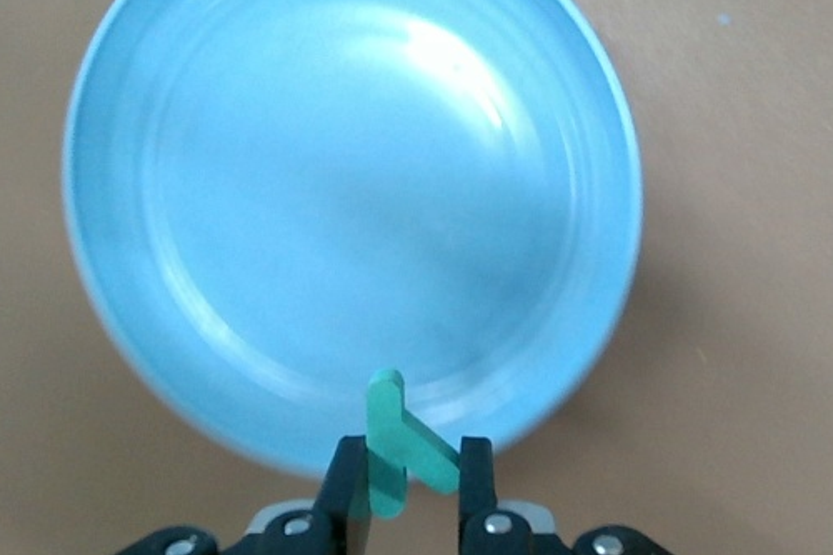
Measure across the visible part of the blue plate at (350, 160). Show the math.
True size ≈ 19.4 cm
Edge pixels: (69, 217), (634, 131)
Apparent size = √((634 − 69)² + (217 − 131)²) = 572 px
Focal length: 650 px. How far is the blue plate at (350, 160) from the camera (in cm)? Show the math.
Depth = focal length × true size ÷ apparent size = 650 × 19.4 ÷ 572 = 22.0 cm
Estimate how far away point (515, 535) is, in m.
0.114
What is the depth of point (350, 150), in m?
0.226
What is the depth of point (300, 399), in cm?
24.2
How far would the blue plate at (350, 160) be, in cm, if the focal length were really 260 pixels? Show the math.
Depth = focal length × true size ÷ apparent size = 260 × 19.4 ÷ 572 = 8.8 cm
